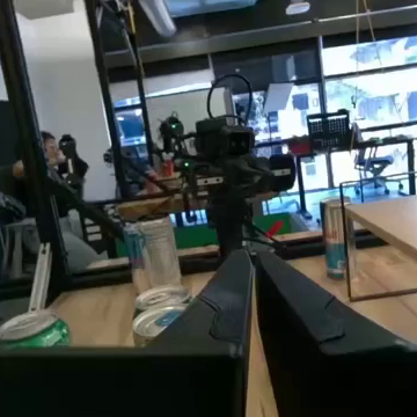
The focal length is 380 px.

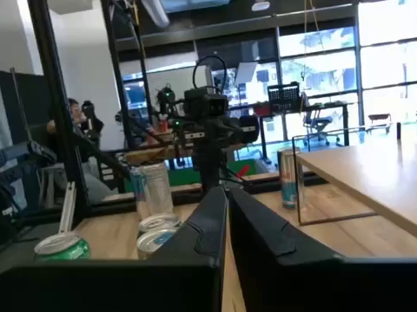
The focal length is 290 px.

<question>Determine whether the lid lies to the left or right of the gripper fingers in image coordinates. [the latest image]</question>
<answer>Left.</answer>
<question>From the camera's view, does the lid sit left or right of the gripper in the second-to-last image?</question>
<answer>Left.</answer>
